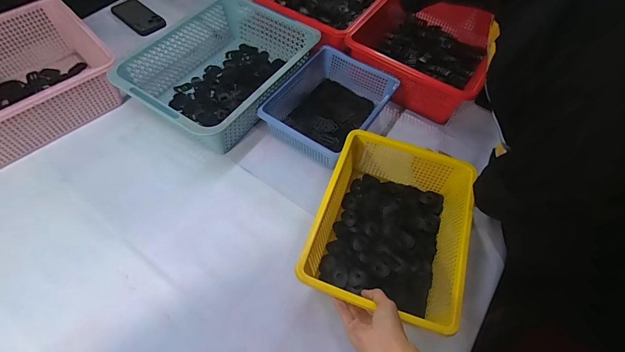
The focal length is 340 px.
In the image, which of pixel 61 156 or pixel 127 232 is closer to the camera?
pixel 127 232

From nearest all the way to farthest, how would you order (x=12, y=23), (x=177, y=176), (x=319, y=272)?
(x=319, y=272)
(x=177, y=176)
(x=12, y=23)

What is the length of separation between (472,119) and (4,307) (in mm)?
985

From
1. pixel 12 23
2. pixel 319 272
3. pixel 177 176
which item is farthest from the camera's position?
pixel 12 23

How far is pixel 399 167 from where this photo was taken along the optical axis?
26.47 inches

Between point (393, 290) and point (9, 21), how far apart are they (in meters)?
1.057

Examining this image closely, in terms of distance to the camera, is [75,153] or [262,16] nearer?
[75,153]

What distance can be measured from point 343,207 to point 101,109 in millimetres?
610

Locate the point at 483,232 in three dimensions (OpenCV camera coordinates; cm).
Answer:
(32.9, 10.9, 64.8)

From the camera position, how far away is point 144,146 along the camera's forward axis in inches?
29.06

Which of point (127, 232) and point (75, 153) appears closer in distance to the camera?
point (127, 232)

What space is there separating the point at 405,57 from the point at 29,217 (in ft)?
3.020

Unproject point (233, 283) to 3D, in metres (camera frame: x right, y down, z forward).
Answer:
(-0.136, 0.186, 0.583)

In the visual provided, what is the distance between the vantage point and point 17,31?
0.824 meters

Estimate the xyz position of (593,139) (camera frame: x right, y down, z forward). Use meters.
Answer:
(0.396, -0.051, 0.476)

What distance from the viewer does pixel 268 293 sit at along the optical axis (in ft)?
1.883

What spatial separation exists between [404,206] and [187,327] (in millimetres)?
436

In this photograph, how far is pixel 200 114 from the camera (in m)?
0.784

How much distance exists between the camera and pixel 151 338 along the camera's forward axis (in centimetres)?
53.8

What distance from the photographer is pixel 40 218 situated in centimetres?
65.7

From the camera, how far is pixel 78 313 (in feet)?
1.833

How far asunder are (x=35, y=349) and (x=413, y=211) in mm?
668

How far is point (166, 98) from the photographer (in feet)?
2.689
